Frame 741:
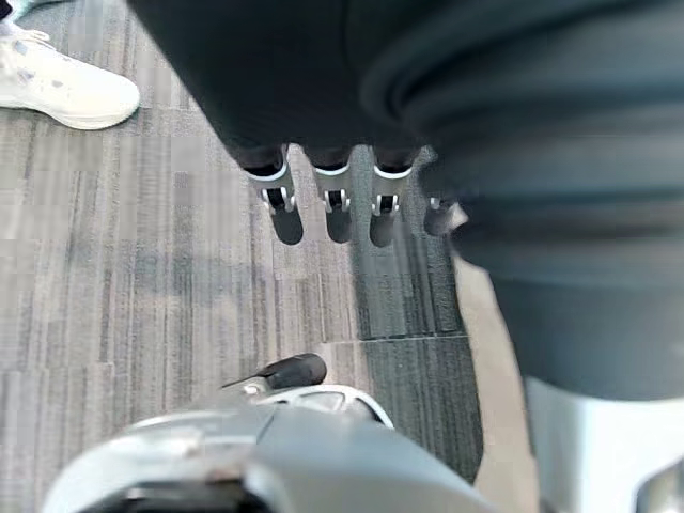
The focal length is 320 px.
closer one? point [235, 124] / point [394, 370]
point [235, 124]
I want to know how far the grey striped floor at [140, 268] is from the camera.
about 489 mm
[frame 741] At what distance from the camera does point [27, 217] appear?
about 473 mm
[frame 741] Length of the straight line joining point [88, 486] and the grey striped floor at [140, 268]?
about 433 mm
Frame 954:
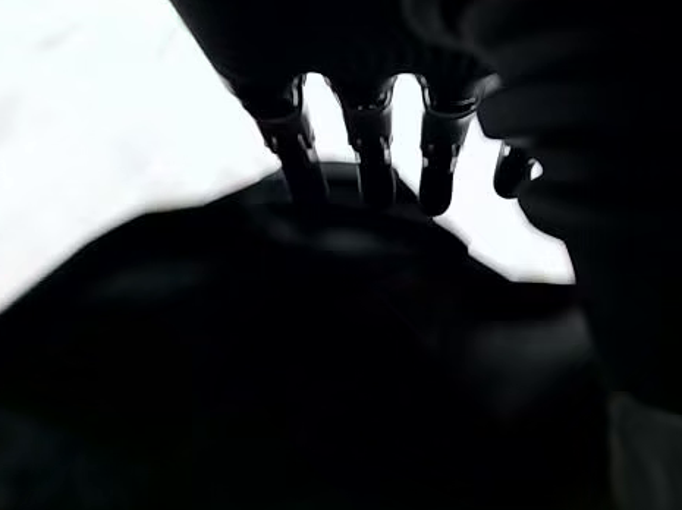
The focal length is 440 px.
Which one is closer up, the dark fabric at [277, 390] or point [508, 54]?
point [508, 54]
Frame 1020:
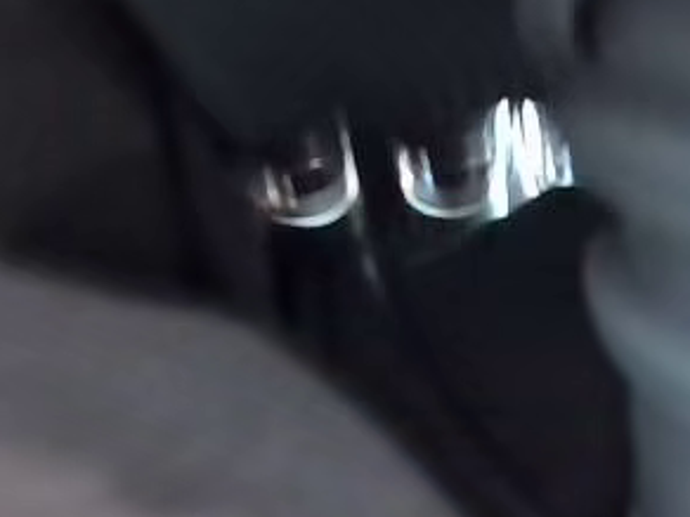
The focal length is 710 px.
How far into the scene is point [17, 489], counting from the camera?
about 90 mm
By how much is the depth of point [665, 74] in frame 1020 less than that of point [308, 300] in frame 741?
467 mm
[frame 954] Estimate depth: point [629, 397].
about 76 mm
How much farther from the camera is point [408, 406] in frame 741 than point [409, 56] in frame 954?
434 mm
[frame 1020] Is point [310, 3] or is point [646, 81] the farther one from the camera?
point [310, 3]
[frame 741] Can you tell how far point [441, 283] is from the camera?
about 578 mm
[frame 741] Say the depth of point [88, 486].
about 122 mm
